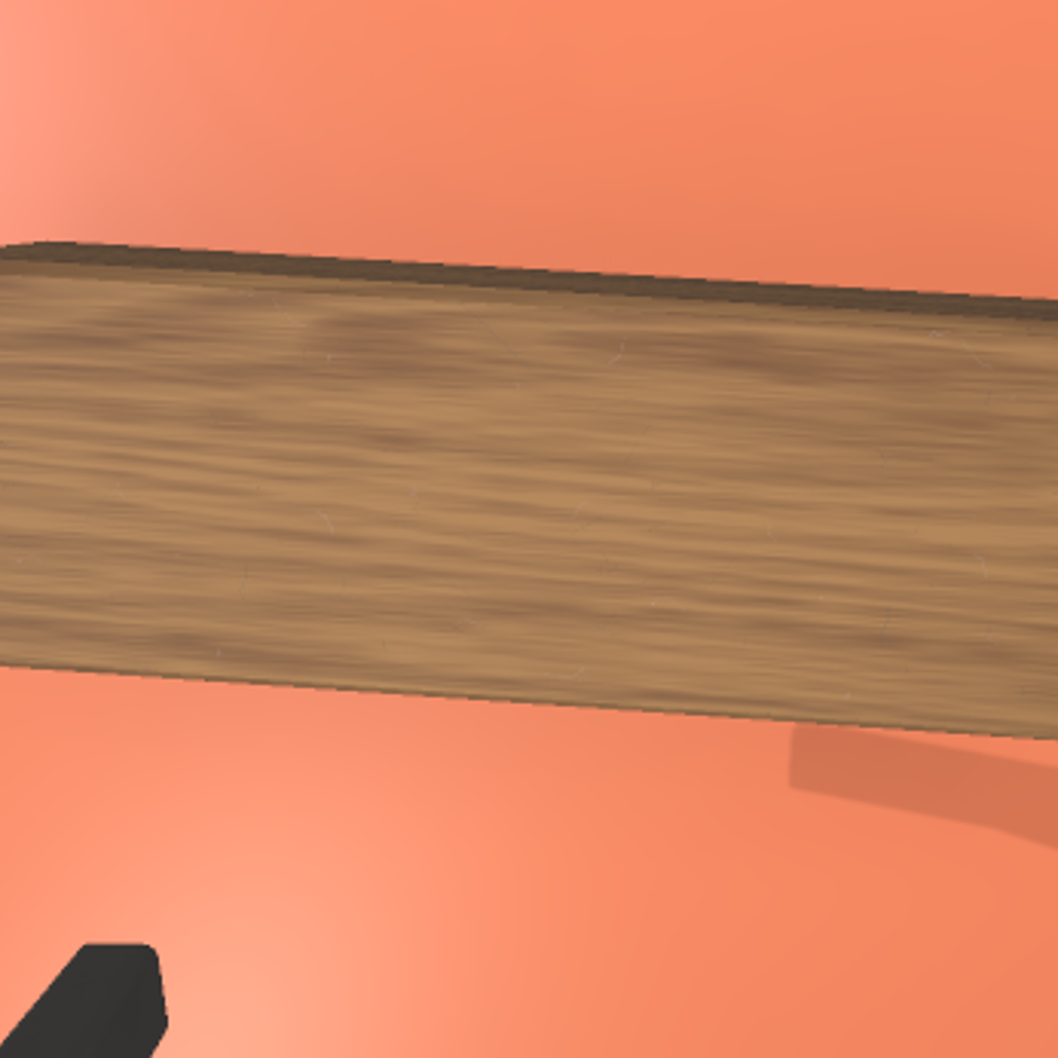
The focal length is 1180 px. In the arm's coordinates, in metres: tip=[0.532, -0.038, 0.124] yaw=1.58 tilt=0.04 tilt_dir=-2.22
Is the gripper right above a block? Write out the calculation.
Block: pixel (554, 484)
Going straight down, the gripper lands at: (680, 685)
Error right in the picture ≈ -0.013 m
Error up in the picture ≈ 0.036 m
Picture right, in the arm's axes = (cos(yaw), sin(yaw)) = (cos(1.58), sin(1.58)) = (-0.009, 1.000)
Picture up, in the arm's axes = (-sin(yaw), cos(yaw)) = (-1.000, -0.009)
Move = error right · picture right + error up · picture up = -0.013 · (-0.009, 1.000) + 0.036 · (-1.000, -0.009) = (-0.036, -0.013) m
Goal = tip + move = (0.532, -0.038) + (-0.036, -0.013) = (0.496, -0.051) m
Length of the move = √((-0.036)² + (-0.013)²) = 0.038 m
Lined up (within 0.02 m)? 0.038 ≥ 0.02, so no
